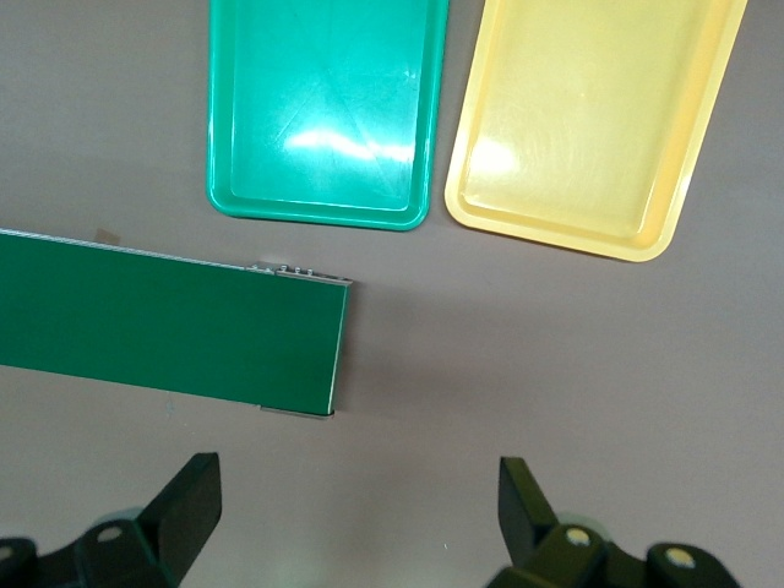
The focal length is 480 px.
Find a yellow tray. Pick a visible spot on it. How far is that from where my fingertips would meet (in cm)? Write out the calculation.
Where the fingertips would meet: pixel (363, 468), depth ≈ 16.4 cm
Yellow tray: pixel (592, 92), depth ≈ 52.9 cm
Ahead = object depth - fingertip depth = 52.9 - 16.4 = 36.5 cm
Right of the fingertips ≈ 23.3 cm
Down from the fingertips ≈ -28.9 cm
Total distance = √(ahead² + right² + down²) = √(36.5² + 23.3² + (-28.9)²) = 52.1 cm
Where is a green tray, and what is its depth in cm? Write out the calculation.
Pixel: (325, 86)
Edges: (208, 109), (437, 115)
Span in pixels = √((437 - 208)² + (115 - 109)²) = 229 px
True span ≈ 25.3 cm
Depth = focal length · true span / span in pixels = 480 · 25.3 / 229 = 53.0 cm
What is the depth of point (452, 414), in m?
0.605
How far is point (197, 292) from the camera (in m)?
0.510
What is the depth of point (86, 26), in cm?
52.8
